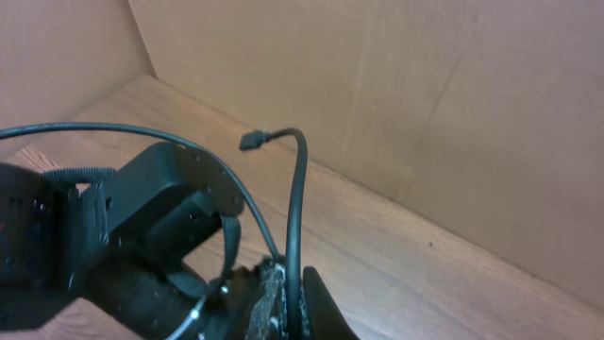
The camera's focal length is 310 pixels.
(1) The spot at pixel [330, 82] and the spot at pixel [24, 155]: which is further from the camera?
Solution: The spot at pixel [24, 155].
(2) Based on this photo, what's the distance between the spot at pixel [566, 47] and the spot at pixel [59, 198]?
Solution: 19.9 in.
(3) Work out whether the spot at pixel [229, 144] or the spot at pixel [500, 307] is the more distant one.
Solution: The spot at pixel [229, 144].
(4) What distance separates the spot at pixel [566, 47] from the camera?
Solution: 13.5 in.
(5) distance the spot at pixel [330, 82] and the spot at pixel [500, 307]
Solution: 20.5 in.
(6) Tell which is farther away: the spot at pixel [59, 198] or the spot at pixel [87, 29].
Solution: The spot at pixel [87, 29].
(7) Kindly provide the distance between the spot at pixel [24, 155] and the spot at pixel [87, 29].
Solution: 14.7 in.
